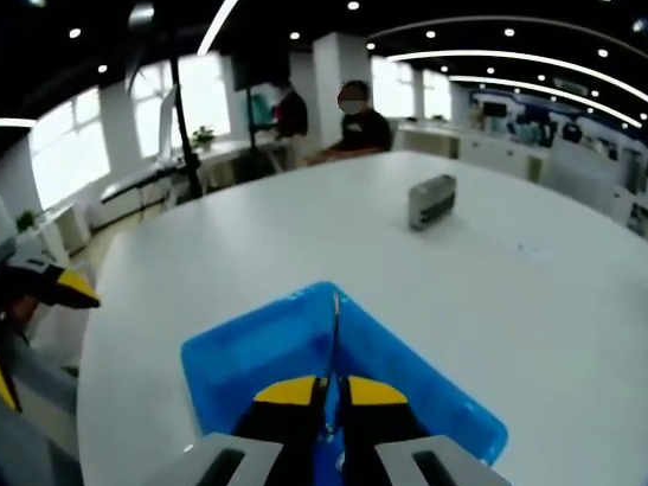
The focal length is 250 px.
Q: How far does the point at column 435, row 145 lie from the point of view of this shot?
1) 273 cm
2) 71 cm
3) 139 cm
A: 1) 273 cm
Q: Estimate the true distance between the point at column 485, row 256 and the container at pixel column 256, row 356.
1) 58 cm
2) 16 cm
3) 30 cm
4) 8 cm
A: 3) 30 cm
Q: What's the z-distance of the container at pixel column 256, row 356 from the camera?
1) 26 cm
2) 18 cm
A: 2) 18 cm
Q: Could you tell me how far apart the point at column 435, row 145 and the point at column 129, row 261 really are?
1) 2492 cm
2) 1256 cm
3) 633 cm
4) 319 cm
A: 4) 319 cm
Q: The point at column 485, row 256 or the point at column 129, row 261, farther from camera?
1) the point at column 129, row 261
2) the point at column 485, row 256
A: 1) the point at column 129, row 261
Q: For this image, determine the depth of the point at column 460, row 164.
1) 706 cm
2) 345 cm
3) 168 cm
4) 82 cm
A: 4) 82 cm
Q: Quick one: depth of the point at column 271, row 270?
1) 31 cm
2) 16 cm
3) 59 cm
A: 1) 31 cm
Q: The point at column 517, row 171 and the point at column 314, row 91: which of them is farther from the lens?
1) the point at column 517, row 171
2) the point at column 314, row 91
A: 2) the point at column 314, row 91
